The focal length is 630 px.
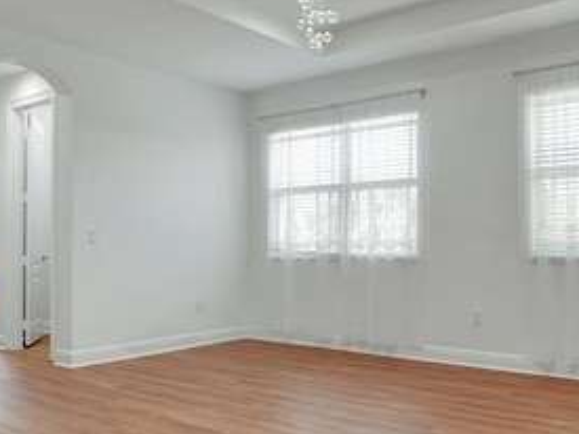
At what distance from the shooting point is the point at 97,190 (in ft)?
18.8

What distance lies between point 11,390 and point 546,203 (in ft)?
13.8

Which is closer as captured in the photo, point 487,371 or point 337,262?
point 487,371

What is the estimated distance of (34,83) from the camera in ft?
21.4

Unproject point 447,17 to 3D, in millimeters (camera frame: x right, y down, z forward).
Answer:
(1226, -1525, 4915)

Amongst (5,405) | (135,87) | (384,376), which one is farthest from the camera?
(135,87)

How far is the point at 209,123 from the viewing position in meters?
6.78

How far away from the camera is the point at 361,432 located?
3.44 meters

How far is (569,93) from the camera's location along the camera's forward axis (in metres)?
4.82

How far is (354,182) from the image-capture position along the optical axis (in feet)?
20.2

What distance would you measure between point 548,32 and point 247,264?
3.86 metres

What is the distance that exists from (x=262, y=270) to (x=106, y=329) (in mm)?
1901

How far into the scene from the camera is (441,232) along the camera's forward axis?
18.1 feet

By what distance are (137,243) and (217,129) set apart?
159 centimetres

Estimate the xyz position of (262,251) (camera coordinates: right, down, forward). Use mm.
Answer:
(-290, 394, 6971)

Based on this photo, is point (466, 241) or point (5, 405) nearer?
point (5, 405)

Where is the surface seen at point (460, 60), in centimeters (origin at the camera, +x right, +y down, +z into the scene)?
(147, -134, 546)

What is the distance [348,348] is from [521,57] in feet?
10.1

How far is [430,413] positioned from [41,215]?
473 cm

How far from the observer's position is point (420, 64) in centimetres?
571

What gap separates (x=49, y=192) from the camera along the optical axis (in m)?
6.82

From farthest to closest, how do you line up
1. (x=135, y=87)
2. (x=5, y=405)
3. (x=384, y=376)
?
1. (x=135, y=87)
2. (x=384, y=376)
3. (x=5, y=405)

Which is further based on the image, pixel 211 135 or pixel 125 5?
pixel 211 135
